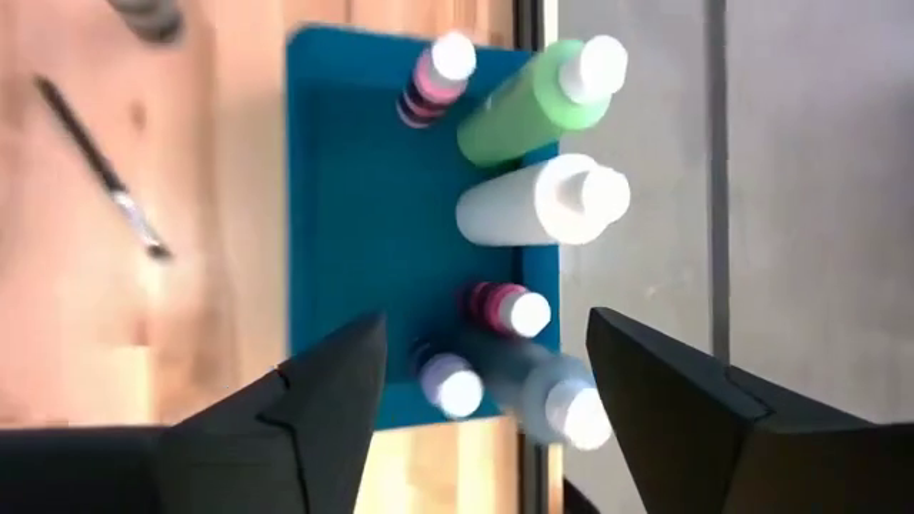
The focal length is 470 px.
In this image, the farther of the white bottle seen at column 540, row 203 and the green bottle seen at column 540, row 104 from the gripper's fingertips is the green bottle.
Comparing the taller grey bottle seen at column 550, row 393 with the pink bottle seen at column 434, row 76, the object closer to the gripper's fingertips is the taller grey bottle.
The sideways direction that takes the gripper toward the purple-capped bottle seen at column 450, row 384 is left.
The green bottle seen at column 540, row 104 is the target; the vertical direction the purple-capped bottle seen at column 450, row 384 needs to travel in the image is up.
